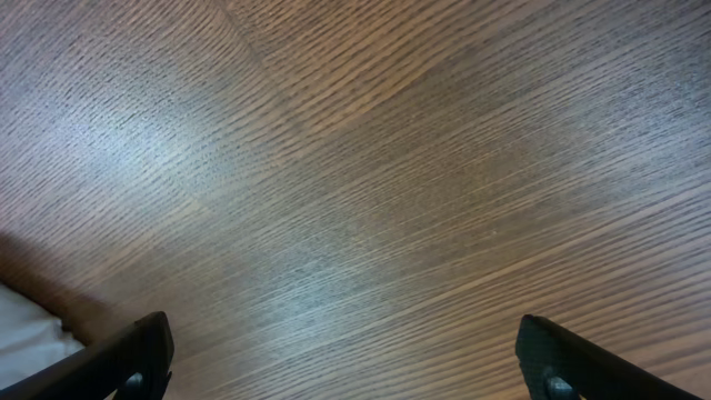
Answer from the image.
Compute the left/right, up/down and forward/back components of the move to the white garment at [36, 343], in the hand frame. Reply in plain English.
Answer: In the tool frame, the white garment at [36, 343] is offset from the fingertips by 21.5 cm left, 11.9 cm down and 10.6 cm forward.
